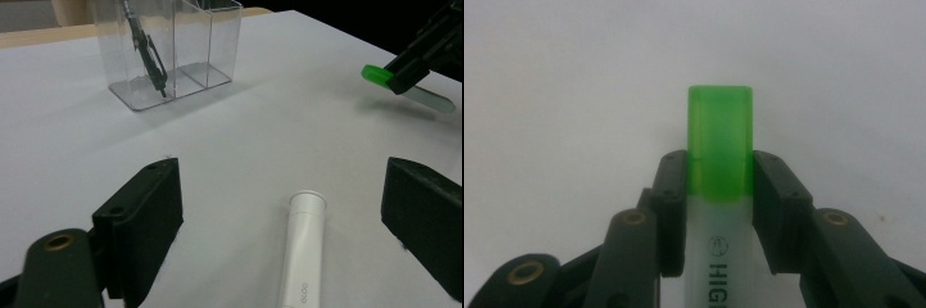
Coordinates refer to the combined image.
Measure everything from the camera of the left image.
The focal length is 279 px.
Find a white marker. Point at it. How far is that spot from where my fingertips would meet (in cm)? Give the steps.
Where the fingertips would meet: at (285, 170), depth ~ 11.2 cm
White marker: at (303, 250), depth ~ 15.9 cm
Ahead = object depth - fingertip depth = 15.9 - 11.2 = 4.7 cm
Right of the fingertips ~ 1.5 cm
Down from the fingertips ~ 4.9 cm
Straight-line distance = sqrt(ahead**2 + right**2 + down**2) = sqrt(4.7**2 + 1.5**2 + 4.9**2) = 7.0 cm
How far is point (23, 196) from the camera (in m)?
0.18
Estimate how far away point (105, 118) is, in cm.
24.6
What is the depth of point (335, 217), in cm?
21.0
